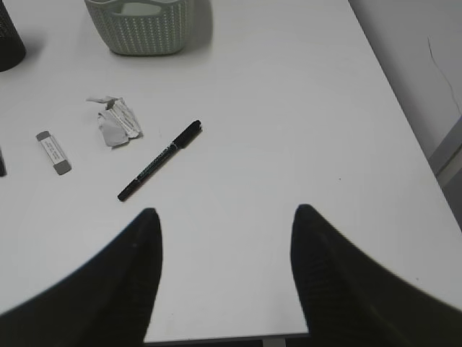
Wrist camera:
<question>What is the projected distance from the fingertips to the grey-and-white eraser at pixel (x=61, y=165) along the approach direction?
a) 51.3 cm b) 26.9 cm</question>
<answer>b)</answer>
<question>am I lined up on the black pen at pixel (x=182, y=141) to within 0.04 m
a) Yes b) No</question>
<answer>b)</answer>
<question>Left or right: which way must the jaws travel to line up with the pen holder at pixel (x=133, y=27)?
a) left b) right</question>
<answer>a)</answer>
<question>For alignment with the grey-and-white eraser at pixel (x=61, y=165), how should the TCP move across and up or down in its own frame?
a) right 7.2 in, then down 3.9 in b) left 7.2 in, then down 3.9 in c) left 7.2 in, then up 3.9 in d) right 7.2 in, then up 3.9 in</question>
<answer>b)</answer>
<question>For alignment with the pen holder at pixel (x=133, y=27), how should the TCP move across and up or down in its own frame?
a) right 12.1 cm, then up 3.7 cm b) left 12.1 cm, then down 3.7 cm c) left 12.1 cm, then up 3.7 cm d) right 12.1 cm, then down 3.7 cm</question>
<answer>c)</answer>
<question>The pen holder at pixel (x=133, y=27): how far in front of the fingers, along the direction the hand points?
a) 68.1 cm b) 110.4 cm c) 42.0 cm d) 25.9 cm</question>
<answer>c)</answer>
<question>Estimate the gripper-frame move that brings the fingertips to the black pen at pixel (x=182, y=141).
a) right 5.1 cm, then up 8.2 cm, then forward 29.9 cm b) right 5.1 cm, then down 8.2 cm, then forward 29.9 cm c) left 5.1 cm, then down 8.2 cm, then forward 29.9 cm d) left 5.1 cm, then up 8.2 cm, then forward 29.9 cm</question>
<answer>c)</answer>
